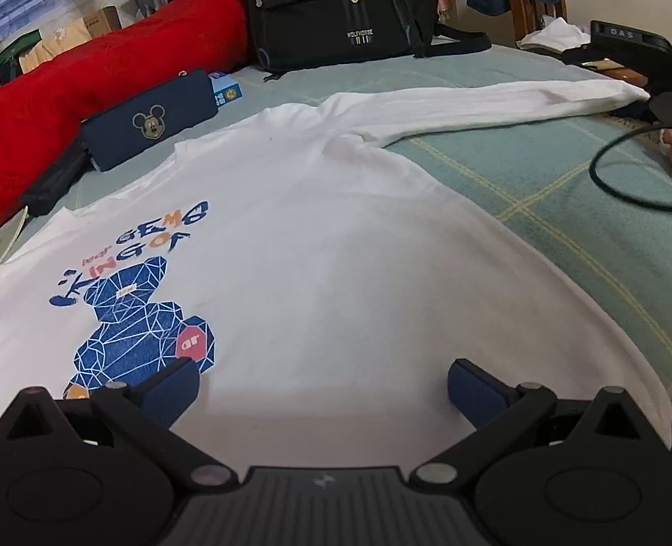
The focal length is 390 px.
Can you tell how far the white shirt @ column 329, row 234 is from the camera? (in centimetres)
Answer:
The z-distance from the camera to the white shirt @ column 329, row 234 is 22.9 cm.
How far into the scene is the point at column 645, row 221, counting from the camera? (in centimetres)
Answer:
In camera coordinates, the point at column 645, row 221 has a depth of 20.1 cm.
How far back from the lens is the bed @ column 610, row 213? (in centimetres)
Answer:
The camera depth at the bed @ column 610, row 213 is 21.0 cm.
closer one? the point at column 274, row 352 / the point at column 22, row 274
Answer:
Comparing how far the point at column 274, row 352 and the point at column 22, row 274 are from the camera, the nearer is the point at column 274, row 352.
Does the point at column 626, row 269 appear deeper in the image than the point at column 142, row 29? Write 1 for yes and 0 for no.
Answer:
0
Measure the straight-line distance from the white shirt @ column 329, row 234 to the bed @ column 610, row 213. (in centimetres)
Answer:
The estimated distance from the bed @ column 610, row 213 to the white shirt @ column 329, row 234 is 19.2 cm.
